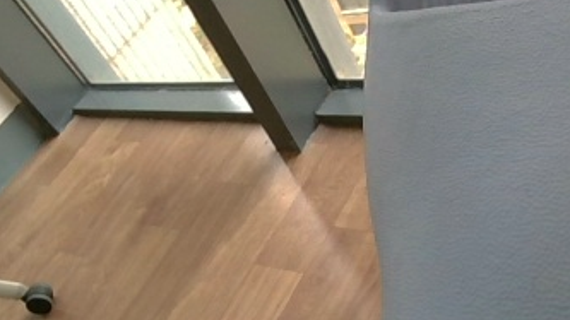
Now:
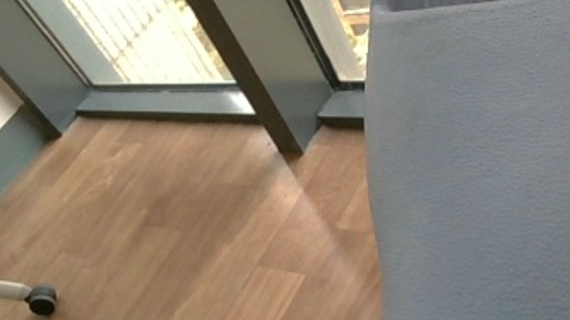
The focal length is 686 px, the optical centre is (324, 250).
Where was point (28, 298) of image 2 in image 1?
[25, 297]
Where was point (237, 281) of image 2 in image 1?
[234, 280]
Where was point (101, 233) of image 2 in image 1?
[99, 232]
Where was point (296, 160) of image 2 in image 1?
[294, 158]
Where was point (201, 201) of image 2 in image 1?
[198, 200]
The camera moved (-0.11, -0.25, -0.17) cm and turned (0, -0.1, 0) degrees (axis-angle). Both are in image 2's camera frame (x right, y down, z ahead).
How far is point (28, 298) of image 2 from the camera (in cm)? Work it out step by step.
Match in image 1: (25, 297)
Lens distortion: small
Corrected for the turn = (25, 297) rotated by (0, 0.1, 0) degrees = (26, 297)
Parallax in x = 26 − 28 = -2 px, too small to triangulate
Depth by eye ≈ 127.1 cm
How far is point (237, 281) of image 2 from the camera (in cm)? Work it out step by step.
Match in image 1: (234, 280)
Lens distortion: small
Corrected for the turn = (234, 280) rotated by (0, 0.1, 0) degrees = (235, 280)
Parallax in x = 235 − 237 = -2 px, too small to triangulate
Depth by eye ≈ 112.5 cm
